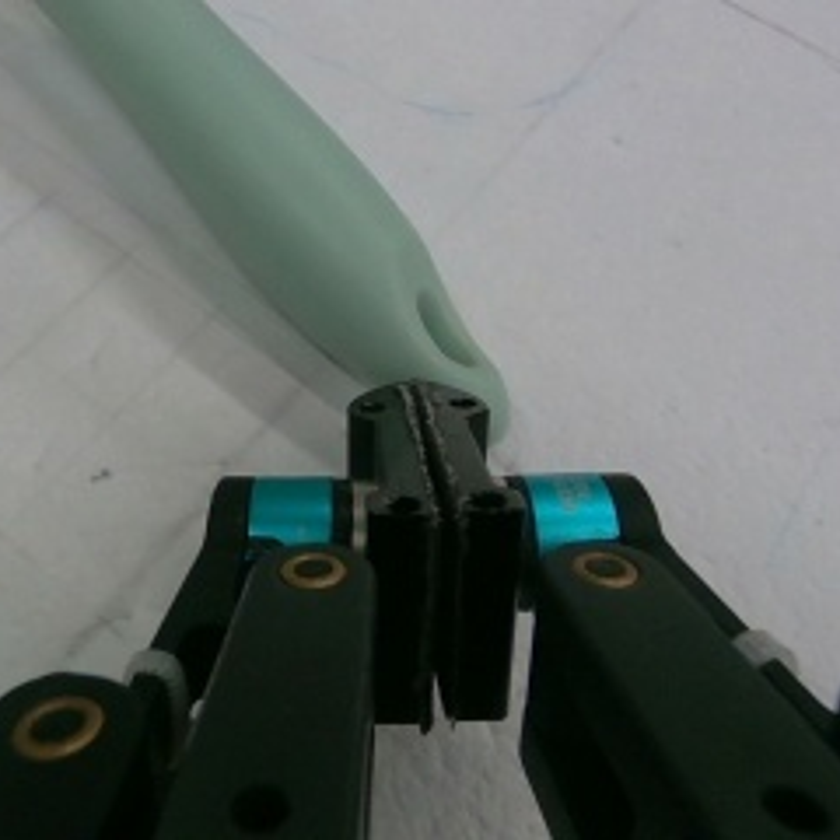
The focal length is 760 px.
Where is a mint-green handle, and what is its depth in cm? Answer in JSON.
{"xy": [309, 225], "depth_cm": 11.9}
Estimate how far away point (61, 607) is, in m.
0.110
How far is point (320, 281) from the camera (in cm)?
11.8
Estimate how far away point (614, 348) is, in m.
0.132
